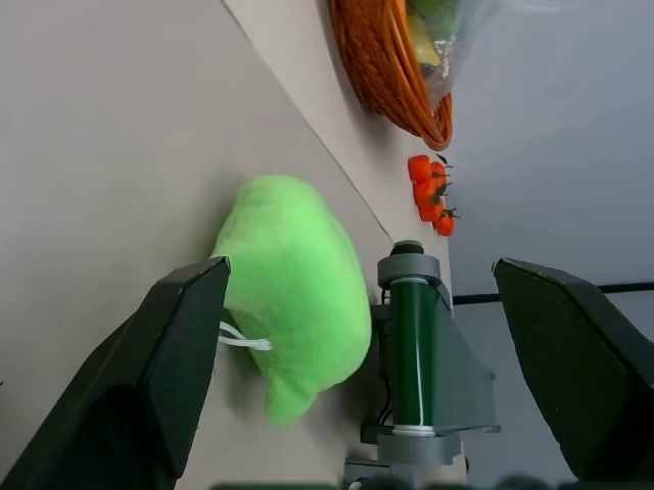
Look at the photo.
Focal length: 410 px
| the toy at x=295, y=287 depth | 145 mm |
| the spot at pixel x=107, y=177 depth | 118 mm |
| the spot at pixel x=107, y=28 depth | 125 mm |
